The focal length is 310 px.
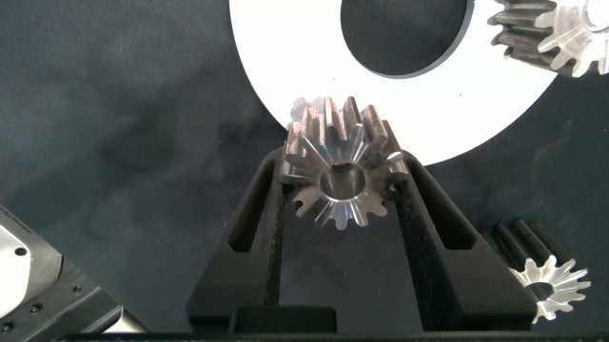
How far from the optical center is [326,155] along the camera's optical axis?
98 mm

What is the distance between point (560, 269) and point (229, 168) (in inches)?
6.66

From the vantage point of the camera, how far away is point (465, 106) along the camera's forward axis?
0.136 m

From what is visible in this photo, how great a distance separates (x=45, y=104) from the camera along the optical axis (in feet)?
0.498

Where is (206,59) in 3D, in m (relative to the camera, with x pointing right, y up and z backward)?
(-0.046, 0.050, -0.137)

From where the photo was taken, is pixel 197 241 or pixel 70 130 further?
pixel 197 241

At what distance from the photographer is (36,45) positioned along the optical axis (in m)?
0.138

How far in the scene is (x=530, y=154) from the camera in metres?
0.149

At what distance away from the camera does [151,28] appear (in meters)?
0.132

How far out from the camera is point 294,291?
0.204 meters

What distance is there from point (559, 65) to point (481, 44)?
31mm

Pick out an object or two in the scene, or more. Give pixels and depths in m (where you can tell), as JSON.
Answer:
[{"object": "gear", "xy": [339, 176], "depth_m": 0.104}, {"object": "white ring plate", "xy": [284, 85]}]

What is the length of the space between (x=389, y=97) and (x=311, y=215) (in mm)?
65

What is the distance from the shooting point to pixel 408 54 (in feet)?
0.425

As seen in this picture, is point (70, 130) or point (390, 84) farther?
point (70, 130)

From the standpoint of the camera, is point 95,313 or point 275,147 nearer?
point 275,147

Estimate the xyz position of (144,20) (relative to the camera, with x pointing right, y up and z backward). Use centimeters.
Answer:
(-7.0, 6.5, -13.1)

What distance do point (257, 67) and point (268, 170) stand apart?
5.2cm
